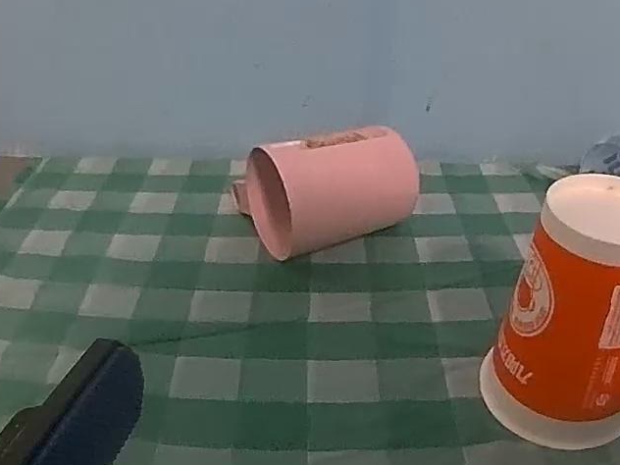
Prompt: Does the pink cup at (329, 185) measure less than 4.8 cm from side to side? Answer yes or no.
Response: no

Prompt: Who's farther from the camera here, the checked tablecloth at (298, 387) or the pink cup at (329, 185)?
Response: the pink cup

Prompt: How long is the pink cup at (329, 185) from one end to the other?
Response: roughly 12.6 cm

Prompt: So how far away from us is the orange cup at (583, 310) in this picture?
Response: roughly 23.4 cm

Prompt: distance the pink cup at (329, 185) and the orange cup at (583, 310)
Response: roughly 17.9 cm

